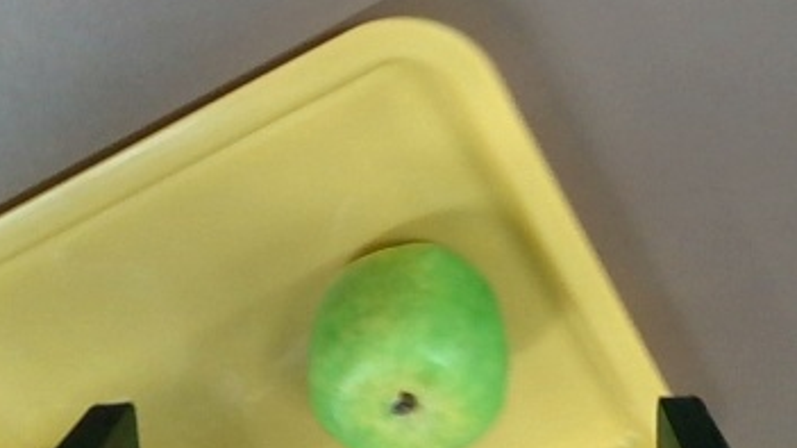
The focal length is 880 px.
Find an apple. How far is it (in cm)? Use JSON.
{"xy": [407, 355], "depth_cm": 30.3}
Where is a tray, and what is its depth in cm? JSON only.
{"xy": [589, 255], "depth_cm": 33.4}
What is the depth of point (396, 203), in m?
0.356
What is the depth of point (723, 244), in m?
0.369
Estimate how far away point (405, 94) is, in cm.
33.8
